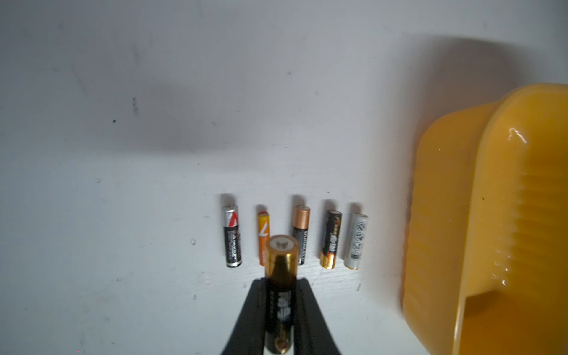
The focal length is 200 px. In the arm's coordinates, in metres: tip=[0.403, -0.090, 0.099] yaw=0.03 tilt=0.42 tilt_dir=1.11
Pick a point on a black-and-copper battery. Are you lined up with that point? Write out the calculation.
Black-and-copper battery: at (328, 256)
Going straight down, the gripper lands at: (281, 286)
Gap right in the picture ≈ 0.058 m
Gap up in the picture ≈ -0.028 m, ignoring height (the point only appears above the landing spot because of the viewpoint)
Picture right, in the arm's axes = (cos(yaw), sin(yaw)) = (cos(0.03), sin(0.03)) = (1.000, 0.030)
Picture up, in the arm's axes = (-sin(yaw), cos(yaw)) = (-0.030, 1.000)
Move = gap right * picture right + gap up * picture up = 0.058 * (1.000, 0.030) + (-0.028) * (-0.030, 1.000) = (0.059, -0.026) m
Goal = tip + move = (0.403, -0.090) + (0.059, -0.026) = (0.462, -0.116) m
Distance to move = sqrt(0.059^2 + (-0.026)^2) = 0.064 m
Lined up (within 0.02 m)? 0.064 >= 0.02, so no
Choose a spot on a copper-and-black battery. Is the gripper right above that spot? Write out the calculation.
Copper-and-black battery: at (281, 264)
Going straight down, the gripper lands at: (281, 286)
Gap right in the picture ≈ -0.003 m
Gap up in the picture ≈ 0.019 m
Picture right, in the arm's axes = (cos(yaw), sin(yaw)) = (cos(0.03), sin(0.03)) = (1.000, 0.030)
Picture up, in the arm's axes = (-sin(yaw), cos(yaw)) = (-0.030, 1.000)
Move = gap right * picture right + gap up * picture up = -0.003 * (1.000, 0.030) + 0.019 * (-0.030, 1.000) = (-0.004, 0.019) m
Goal = tip + move = (0.403, -0.090) + (-0.004, 0.019) = (0.399, -0.071) m
Distance to move = sqrt((-0.004)^2 + 0.019^2) = 0.019 m
Lined up (within 0.02 m)? 0.019 < 0.02, so yes
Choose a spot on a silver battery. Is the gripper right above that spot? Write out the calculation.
Silver battery: at (358, 230)
Going straight down, the gripper lands at: (281, 286)
Gap right in the picture ≈ 0.087 m
Gap up in the picture ≈ -0.006 m, ignoring height (the point only appears above the landing spot because of the viewpoint)
Picture right, in the arm's axes = (cos(yaw), sin(yaw)) = (cos(0.03), sin(0.03)) = (1.000, 0.030)
Picture up, in the arm's axes = (-sin(yaw), cos(yaw)) = (-0.030, 1.000)
Move = gap right * picture right + gap up * picture up = 0.087 * (1.000, 0.030) + (-0.006) * (-0.030, 1.000) = (0.087, -0.003) m
Goal = tip + move = (0.403, -0.090) + (0.087, -0.003) = (0.490, -0.093) m
Distance to move = sqrt(0.087^2 + (-0.003)^2) = 0.087 m
Lined up (within 0.02 m)? 0.087 >= 0.02, so no
